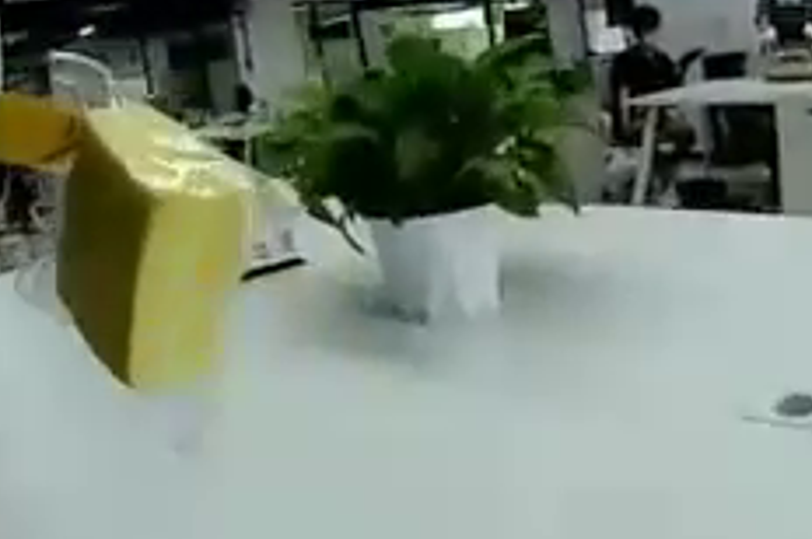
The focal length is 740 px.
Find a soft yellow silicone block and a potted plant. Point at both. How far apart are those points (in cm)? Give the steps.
Soft yellow silicone block: at (155, 201), depth ≈ 22.5 cm
Potted plant: at (435, 141), depth ≈ 77.6 cm
Gap across the image ≈ 15.2 cm
Depth gap = 77.6 − 22.5 = 55.1 cm
Distance = √(gap across the image² + depth gap²) = √(15.2² + 55.1²) = 57.2 cm
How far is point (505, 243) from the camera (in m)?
1.150
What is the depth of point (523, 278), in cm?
96.8
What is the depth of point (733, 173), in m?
3.734
